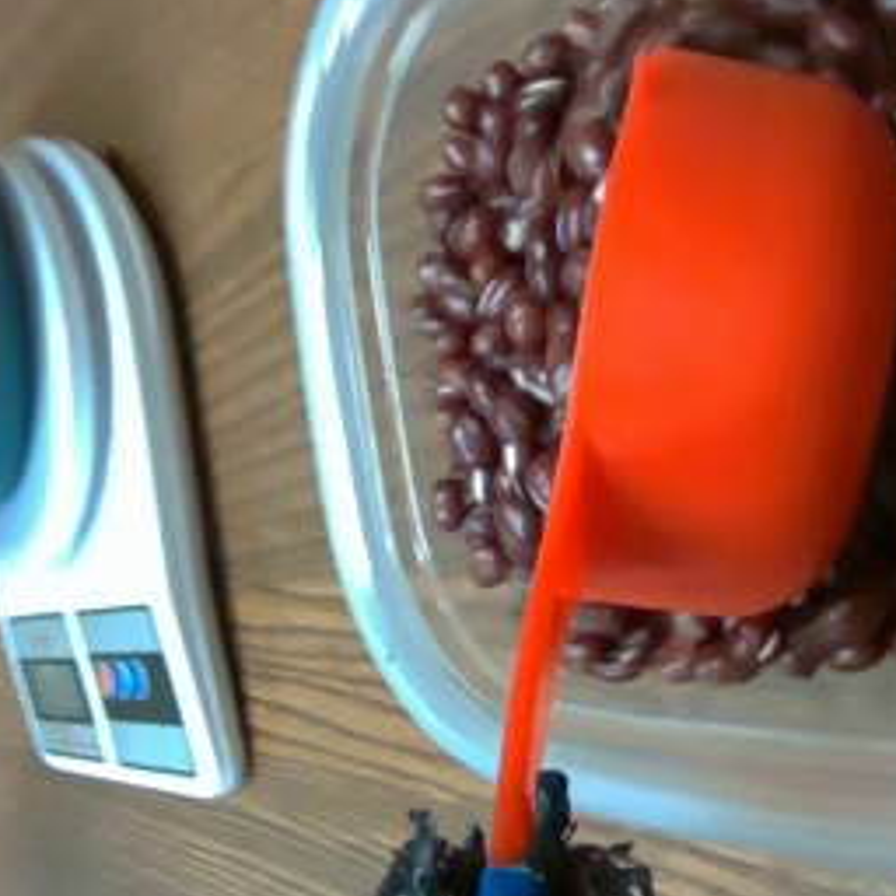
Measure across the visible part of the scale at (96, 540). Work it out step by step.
Physical span ≈ 21.1 cm
Opposite edges: (24, 143), (131, 781)
Span in the image = √((131 − 24)² + (781 − 143)²) = 647 px
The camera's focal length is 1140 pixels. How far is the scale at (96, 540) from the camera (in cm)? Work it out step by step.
Depth = focal length × physical span ÷ span in the image = 1140 × 21.1 ÷ 647 = 37.2 cm
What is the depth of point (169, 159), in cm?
35.2
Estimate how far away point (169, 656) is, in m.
0.338
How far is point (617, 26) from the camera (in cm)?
14.6
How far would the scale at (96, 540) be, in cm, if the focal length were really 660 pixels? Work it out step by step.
Depth = focal length × physical span ÷ span in the image = 660 × 21.1 ÷ 647 = 21.5 cm
